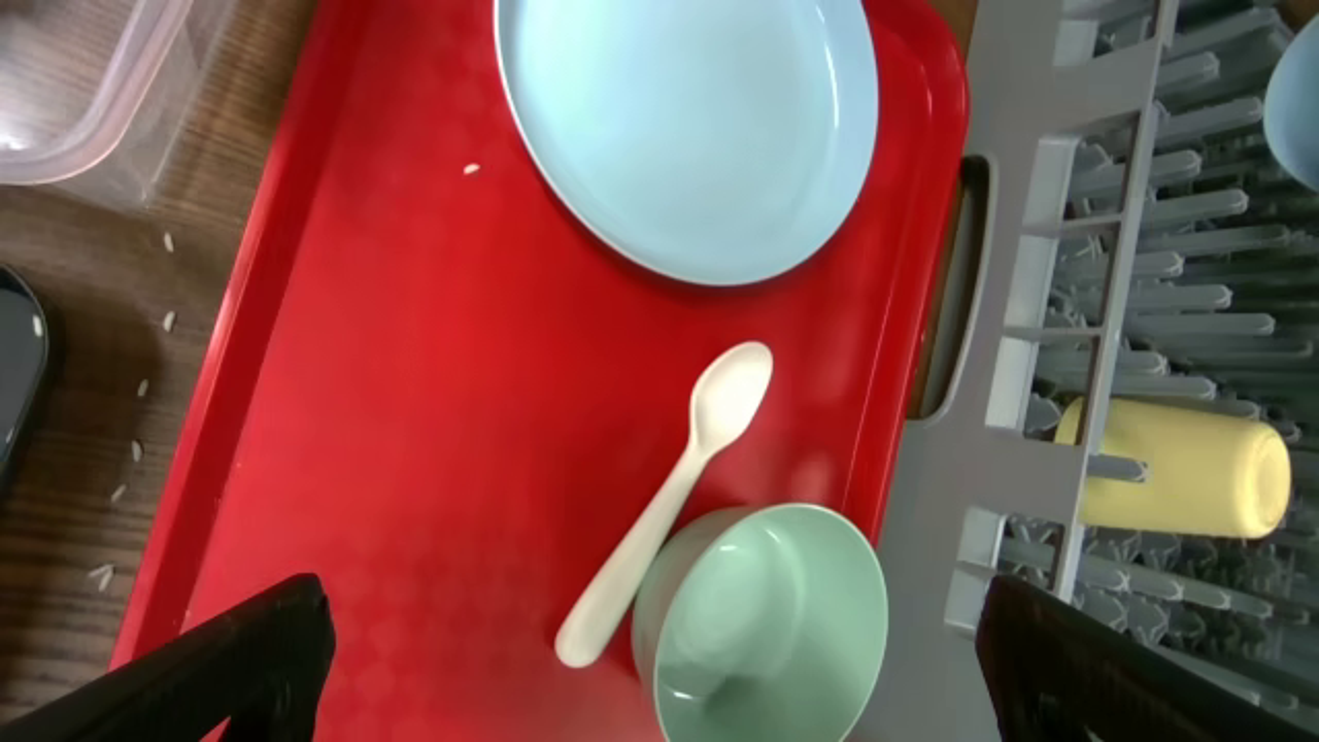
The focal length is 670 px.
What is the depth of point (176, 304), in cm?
21.5
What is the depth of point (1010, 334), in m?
0.322
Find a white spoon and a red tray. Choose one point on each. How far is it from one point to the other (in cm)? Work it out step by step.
White spoon: pixel (734, 380), depth ≈ 30.0 cm
Red tray: pixel (437, 423), depth ≈ 25.2 cm
Difference across the image ≈ 11.8 cm
Depth difference = 30.0 - 25.2 = 4.8 cm
Straight-line distance = sqrt(difference across the image^2 + depth difference^2) = sqrt(11.8^2 + 4.8^2) = 12.7 cm
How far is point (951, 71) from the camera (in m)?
0.355
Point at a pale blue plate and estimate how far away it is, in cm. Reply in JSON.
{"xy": [693, 104], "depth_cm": 29.7}
